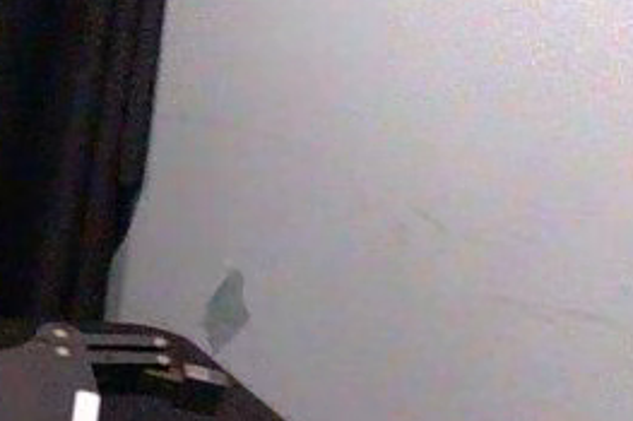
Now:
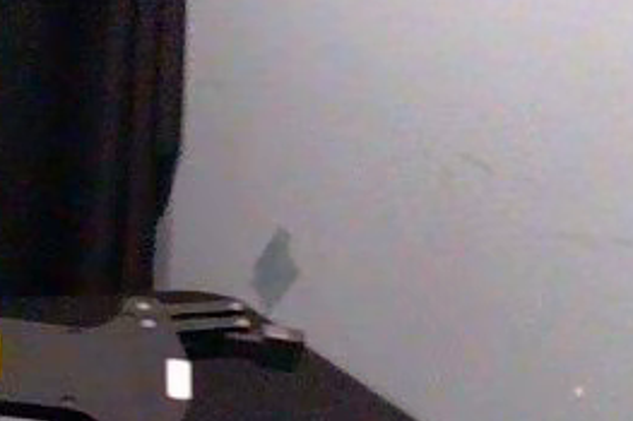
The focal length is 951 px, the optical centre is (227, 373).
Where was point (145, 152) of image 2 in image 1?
[108, 181]
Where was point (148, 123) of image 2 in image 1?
[113, 152]
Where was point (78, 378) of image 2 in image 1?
out of view
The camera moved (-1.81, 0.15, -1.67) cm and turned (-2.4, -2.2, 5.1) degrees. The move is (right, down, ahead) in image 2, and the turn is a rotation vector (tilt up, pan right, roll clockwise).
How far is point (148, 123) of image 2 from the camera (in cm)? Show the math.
Same point in image 1: (113, 152)
Lens distortion: small
Without the rotation = (113, 152) rotated by (2.4, 2.2, -5.1) degrees = (128, 120)
Shift in x = 128 - 148 = -20 px
Pixels from centre = 128 - 227 = -99 px
Depth = (focal length * move right - pixels from centre * move ahead) / shift = (951 * (-1.81) - (-99) * (-1.67)) / (-20) = (-1721.31 - 165.33) / (-20) = -1886.64 / (-20) = 94.3 cm
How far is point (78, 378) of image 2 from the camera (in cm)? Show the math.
Same point in image 1: out of view, so can't triangulate
Depth ≈ 34.2 cm
